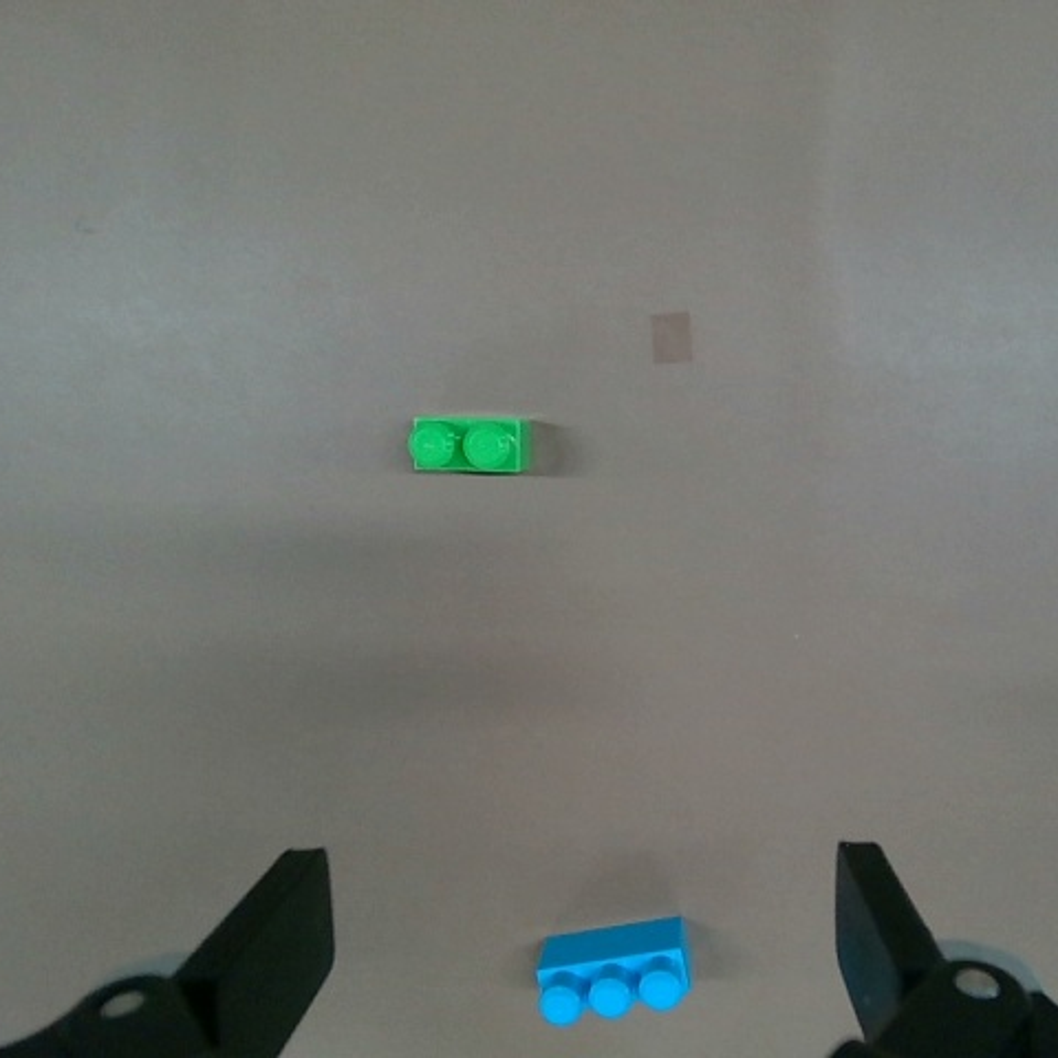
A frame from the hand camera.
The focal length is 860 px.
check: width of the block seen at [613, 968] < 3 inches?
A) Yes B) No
A)
